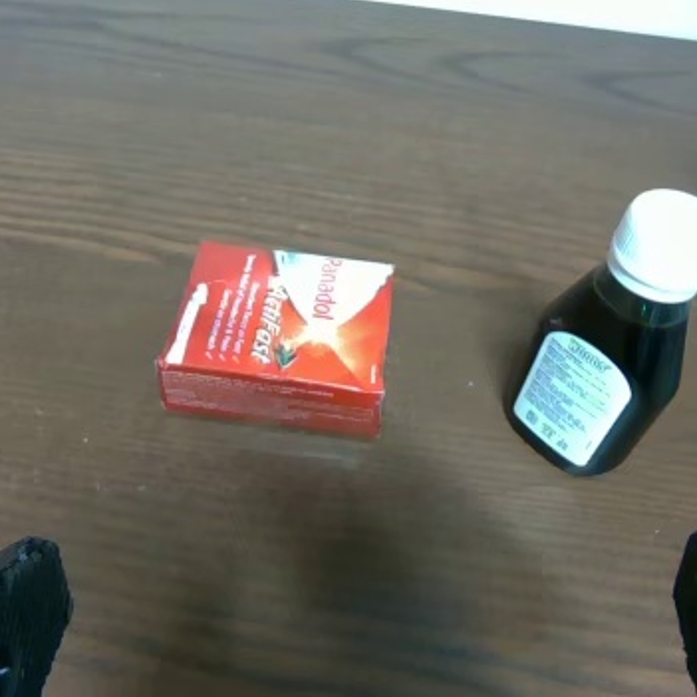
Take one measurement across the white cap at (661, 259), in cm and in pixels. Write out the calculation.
Real span ≈ 3.3 cm
Edges: (643, 297), (693, 198)
Span in the image = √((693 - 643)² + (297 - 198)²) = 111 px
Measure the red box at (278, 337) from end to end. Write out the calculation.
Real span ≈ 7.9 cm
Edges: (178, 324), (383, 351)
Span in the image = √((383 - 178)² + (351 - 324)²) = 207 px
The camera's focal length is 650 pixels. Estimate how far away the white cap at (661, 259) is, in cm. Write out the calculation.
Distance from the camera = focal length × real span / span in the image = 650 × 3.3 / 111 = 19.3 cm
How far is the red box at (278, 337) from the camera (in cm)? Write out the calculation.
Distance from the camera = focal length × real span / span in the image = 650 × 7.9 / 207 = 24.8 cm
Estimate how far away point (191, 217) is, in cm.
33.9
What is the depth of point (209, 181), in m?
0.361
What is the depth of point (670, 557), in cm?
23.6
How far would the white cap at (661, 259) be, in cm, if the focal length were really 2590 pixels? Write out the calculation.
Distance from the camera = focal length × real span / span in the image = 2590 × 3.3 / 111 = 77.0 cm
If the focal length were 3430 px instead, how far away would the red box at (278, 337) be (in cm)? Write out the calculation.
Distance from the camera = focal length × real span / span in the image = 3430 × 7.9 / 207 = 130.9 cm
